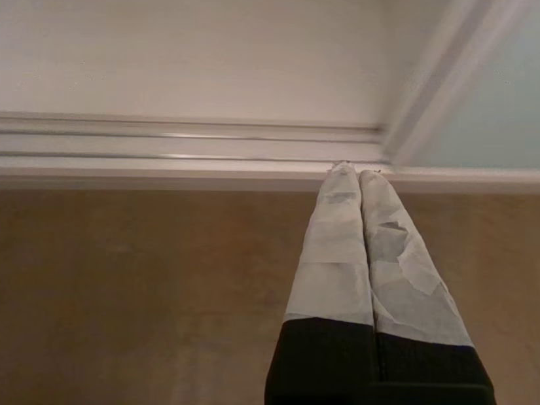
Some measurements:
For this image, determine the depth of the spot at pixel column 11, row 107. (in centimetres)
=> about 78.1 centimetres
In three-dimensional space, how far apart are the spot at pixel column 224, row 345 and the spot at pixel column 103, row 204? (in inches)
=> about 13.4 inches
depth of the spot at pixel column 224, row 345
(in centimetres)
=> about 73.6 centimetres
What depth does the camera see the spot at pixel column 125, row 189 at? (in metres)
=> about 0.821 metres
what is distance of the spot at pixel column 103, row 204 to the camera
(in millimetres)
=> about 812 millimetres
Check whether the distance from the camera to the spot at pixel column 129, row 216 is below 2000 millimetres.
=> yes
